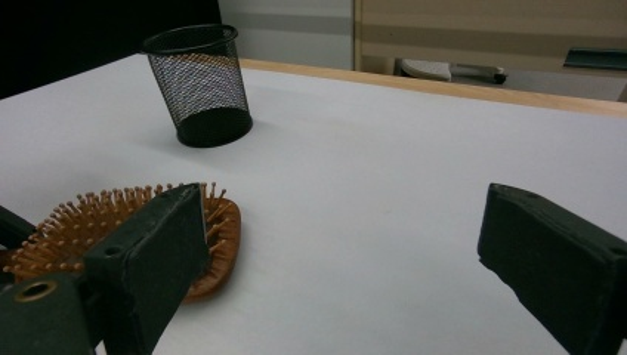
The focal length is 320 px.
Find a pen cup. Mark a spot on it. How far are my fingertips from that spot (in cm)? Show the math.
Where the fingertips would meet: pixel (337, 195), depth ≈ 11.2 cm
Pen cup: pixel (197, 80), depth ≈ 28.7 cm
Ahead = object depth − fingertip depth = 28.7 − 11.2 = 17.5 cm
Right of the fingertips ≈ -11.2 cm
Down from the fingertips ≈ -9.3 cm
Distance = √(ahead² + right² + down²) = √(17.5² + (-11.2)² + (-9.3)²) = 22.8 cm
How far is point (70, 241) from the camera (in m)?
0.214
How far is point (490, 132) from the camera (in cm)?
31.1
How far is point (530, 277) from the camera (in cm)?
7.8
